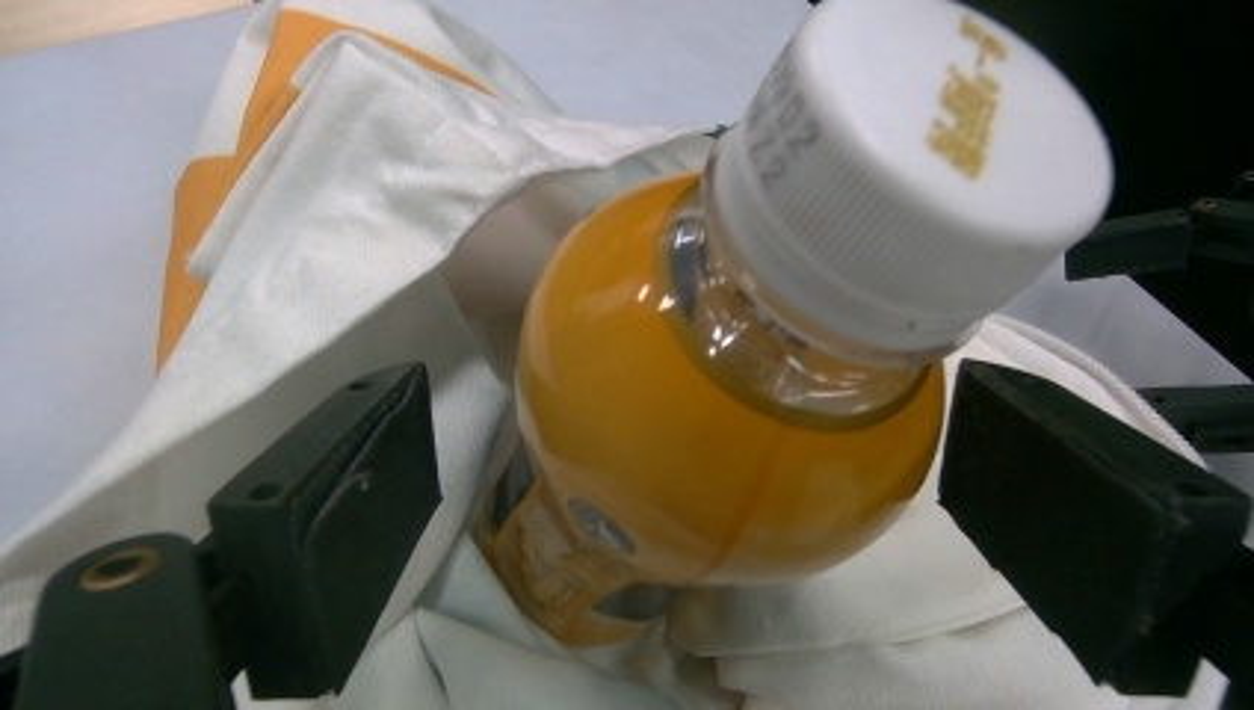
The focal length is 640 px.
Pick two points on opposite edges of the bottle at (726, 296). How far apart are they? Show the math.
Real span ≈ 4.7 cm
Edges: (598, 211), (938, 437)
Span in the image = √((938 - 598)² + (437 - 211)²) = 408 px
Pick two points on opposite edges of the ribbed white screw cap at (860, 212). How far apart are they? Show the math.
Real span ≈ 3.2 cm
Edges: (767, 306), (1028, 44)
Span in the image = √((1028 - 767)² + (306 - 44)²) = 370 px
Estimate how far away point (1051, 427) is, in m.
0.07
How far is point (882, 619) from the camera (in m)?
0.14
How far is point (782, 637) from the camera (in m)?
0.15
